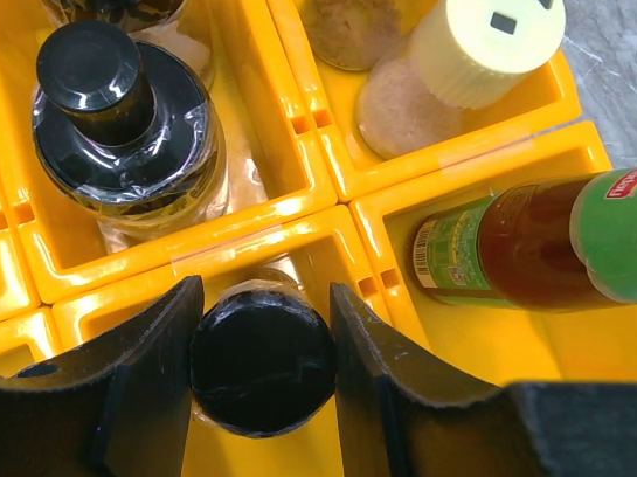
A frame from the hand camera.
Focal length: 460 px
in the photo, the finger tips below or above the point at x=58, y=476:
Above.
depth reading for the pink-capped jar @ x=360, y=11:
22.7 cm.
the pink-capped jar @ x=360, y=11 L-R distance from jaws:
4.0 cm to the right.
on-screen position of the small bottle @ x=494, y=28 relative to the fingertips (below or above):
Above.
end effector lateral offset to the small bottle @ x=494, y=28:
8.0 cm to the right.
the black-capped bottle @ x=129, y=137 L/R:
Left.
